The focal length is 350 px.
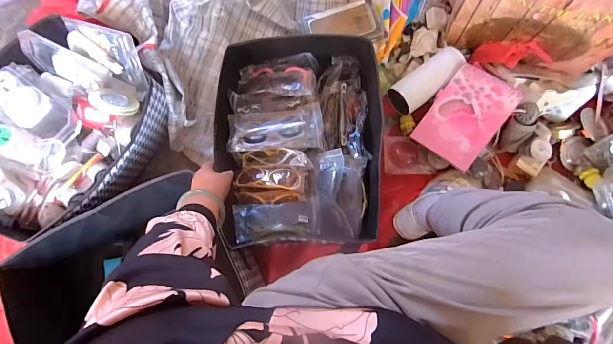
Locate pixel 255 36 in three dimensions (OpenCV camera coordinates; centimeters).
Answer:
(-13.3, -35.0, 91.6)

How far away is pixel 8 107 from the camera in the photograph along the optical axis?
2.288 ft

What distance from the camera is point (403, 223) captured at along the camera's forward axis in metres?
0.82

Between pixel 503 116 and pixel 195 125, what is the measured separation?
0.71 m

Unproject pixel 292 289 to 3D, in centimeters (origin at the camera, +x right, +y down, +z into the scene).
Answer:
(-1.8, 14.8, 44.4)

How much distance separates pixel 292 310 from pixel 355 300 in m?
0.16

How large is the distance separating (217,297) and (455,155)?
0.67 meters

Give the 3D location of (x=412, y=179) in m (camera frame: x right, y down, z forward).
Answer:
(0.254, 0.018, 0.852)

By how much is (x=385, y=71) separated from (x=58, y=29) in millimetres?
733

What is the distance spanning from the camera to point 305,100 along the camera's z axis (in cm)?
79.4

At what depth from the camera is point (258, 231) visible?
2.395ft

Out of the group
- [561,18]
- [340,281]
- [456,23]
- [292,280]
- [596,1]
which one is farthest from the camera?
[456,23]

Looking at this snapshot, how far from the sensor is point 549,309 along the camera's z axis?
38.2 cm

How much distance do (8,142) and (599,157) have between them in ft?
4.17

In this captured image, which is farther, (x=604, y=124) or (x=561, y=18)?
(x=604, y=124)

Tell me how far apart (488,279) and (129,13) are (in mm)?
869

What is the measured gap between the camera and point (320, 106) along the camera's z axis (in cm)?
78.9

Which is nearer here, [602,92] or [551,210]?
[551,210]

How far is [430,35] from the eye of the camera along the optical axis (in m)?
0.88

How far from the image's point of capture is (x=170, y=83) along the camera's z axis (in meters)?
0.80

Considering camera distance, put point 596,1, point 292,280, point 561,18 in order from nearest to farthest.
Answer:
point 292,280, point 596,1, point 561,18

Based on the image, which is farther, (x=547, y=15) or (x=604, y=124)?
(x=604, y=124)

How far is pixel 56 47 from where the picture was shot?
27.80 inches
